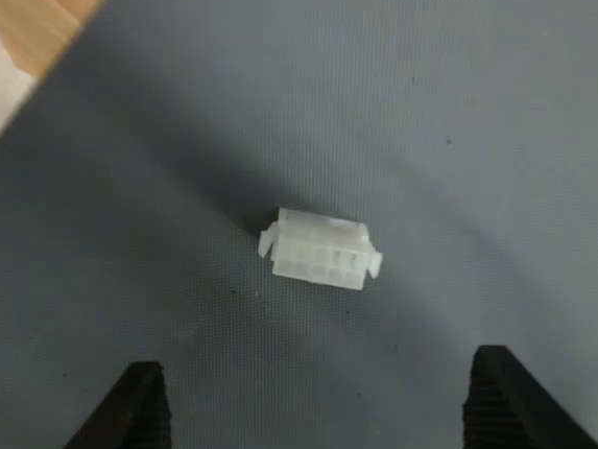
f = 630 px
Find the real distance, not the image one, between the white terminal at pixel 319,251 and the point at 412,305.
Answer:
4.3 cm.
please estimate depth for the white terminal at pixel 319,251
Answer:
15.6 cm.
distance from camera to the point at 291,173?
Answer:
17.6 cm.
